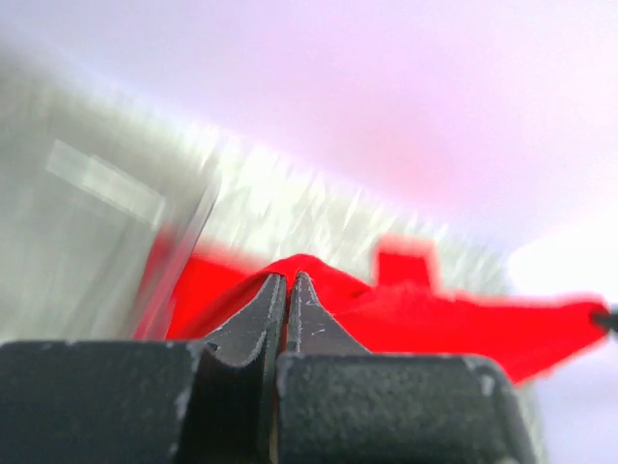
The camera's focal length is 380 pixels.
Could you work out the distance between the point at (376, 116) and the point at (538, 193)? I need it in centimeters. Number only. -> 38.0
What distance is the point at (242, 276) from the camera at? I need it in centimeters. Number only. -> 54.0
which of the point at (376, 116) and the point at (550, 22) does the camera see from farther away -> point at (376, 116)
